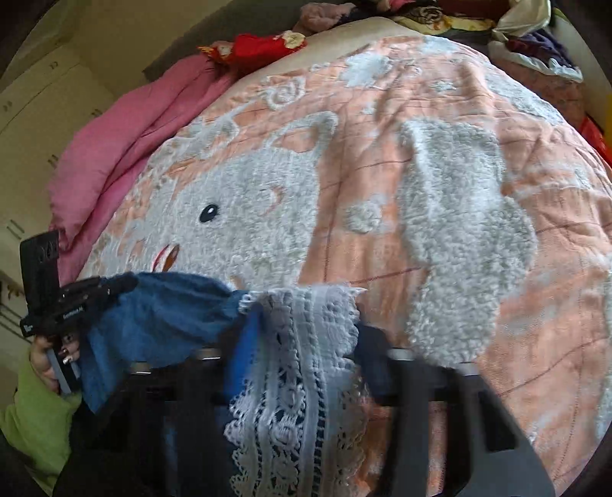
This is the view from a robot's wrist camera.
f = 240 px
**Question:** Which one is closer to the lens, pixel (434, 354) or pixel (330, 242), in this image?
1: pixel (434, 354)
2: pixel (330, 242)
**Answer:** 1

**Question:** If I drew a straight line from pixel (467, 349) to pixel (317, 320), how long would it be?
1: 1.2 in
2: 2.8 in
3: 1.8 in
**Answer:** 2

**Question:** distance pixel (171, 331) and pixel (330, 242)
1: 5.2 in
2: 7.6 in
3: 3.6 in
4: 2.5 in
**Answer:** 1

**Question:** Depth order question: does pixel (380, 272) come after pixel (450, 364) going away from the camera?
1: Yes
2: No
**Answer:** 1

